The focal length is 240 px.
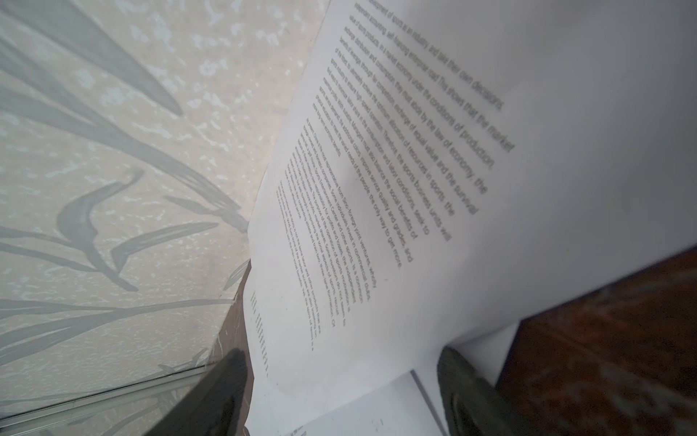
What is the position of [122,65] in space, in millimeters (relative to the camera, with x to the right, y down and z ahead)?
(-145, -97, 163)

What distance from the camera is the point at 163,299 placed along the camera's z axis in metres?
0.385

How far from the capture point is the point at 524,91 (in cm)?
7.7

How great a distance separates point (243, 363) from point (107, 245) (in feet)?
0.936

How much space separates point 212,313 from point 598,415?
0.531 meters

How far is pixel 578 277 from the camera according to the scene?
66 mm

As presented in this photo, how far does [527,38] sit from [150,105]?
0.231m

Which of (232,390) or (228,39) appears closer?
(232,390)

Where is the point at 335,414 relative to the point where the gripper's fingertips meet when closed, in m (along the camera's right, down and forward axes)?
(-0.002, 0.063, 0.058)

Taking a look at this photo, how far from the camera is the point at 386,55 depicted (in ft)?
0.412

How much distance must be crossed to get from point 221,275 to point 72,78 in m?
0.283

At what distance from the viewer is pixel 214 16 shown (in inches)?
6.28

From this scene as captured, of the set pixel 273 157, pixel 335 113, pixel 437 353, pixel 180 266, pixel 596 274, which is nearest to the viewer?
pixel 596 274

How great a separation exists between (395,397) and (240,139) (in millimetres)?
221

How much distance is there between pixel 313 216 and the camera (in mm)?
182

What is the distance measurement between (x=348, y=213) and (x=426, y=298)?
6.5 centimetres

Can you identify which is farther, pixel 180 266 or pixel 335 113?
pixel 180 266

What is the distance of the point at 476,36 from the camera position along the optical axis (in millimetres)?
90

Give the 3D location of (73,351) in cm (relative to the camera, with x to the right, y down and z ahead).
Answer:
(-44.1, 20.2, 40.4)

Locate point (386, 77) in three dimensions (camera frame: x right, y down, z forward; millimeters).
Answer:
(24, -68, 125)

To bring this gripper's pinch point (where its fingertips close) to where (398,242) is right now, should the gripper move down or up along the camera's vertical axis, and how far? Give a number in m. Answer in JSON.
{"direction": "up", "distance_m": 0.040}

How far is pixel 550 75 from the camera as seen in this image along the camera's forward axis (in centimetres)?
7.2

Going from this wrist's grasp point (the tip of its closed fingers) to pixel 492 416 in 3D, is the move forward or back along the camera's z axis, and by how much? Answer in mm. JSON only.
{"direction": "back", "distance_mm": 33}

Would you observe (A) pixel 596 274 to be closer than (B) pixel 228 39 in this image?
Yes

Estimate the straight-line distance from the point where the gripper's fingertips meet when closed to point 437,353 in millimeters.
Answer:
40

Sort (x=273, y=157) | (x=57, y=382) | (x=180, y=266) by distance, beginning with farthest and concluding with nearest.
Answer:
1. (x=57, y=382)
2. (x=180, y=266)
3. (x=273, y=157)

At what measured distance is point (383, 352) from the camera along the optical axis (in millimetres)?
119
